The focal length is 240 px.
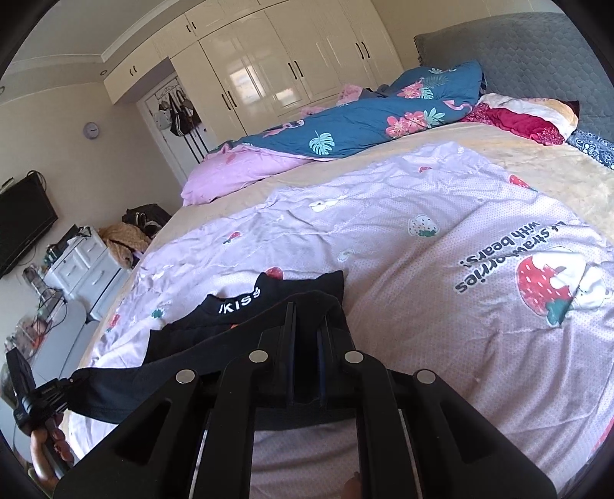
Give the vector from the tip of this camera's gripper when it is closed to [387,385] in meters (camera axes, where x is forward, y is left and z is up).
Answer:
(-0.069, -0.024, -0.004)

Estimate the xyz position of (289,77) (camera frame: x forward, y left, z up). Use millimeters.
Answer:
(2044, 165, 1900)

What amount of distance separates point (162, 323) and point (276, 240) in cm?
33.8

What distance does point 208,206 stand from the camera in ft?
3.86

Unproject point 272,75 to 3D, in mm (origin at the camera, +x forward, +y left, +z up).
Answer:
(2011, 352, 1922)

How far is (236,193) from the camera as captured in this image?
1139mm

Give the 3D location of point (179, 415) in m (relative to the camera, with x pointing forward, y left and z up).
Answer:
(0.046, 0.034, -0.045)

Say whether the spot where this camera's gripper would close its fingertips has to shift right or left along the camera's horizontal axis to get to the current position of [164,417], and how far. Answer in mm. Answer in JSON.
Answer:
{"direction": "left", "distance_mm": 43}

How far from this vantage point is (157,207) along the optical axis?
2.13 meters

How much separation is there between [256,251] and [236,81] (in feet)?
8.08

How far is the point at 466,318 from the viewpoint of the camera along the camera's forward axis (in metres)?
0.22

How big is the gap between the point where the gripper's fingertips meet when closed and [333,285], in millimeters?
219

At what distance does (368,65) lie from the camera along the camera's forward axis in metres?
1.96

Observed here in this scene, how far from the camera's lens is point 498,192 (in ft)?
1.10

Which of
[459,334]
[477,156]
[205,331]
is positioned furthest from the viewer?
[477,156]

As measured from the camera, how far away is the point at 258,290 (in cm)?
41.6

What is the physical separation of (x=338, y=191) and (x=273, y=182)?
497mm

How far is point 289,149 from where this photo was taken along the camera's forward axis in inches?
40.11

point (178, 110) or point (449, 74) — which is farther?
point (178, 110)

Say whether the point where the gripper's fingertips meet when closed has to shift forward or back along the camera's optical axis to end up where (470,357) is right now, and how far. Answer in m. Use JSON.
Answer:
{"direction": "forward", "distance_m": 0.057}

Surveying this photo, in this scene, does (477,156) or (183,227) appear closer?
(477,156)

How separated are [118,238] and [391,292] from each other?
6.704 feet

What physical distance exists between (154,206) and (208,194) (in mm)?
1415

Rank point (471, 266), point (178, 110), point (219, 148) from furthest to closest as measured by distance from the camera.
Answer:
point (178, 110), point (219, 148), point (471, 266)

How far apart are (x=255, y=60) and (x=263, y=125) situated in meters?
0.81

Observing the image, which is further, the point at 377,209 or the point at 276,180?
the point at 276,180

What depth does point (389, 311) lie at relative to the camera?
0.951ft
